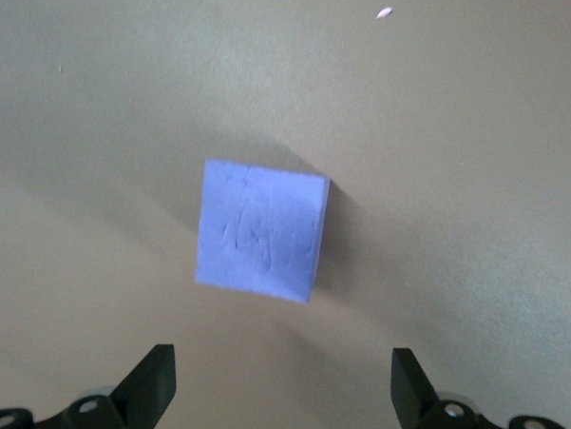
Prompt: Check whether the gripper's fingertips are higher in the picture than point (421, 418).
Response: Yes.

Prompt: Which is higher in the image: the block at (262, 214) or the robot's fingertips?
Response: In the image, the block at (262, 214) appears higher than the robot's fingertips.

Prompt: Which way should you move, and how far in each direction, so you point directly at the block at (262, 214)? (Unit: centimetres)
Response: Needs 1.1 centimetres left and 6.7 centimetres up to point at the block at (262, 214).

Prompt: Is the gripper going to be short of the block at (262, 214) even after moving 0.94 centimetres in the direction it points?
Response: Yes.

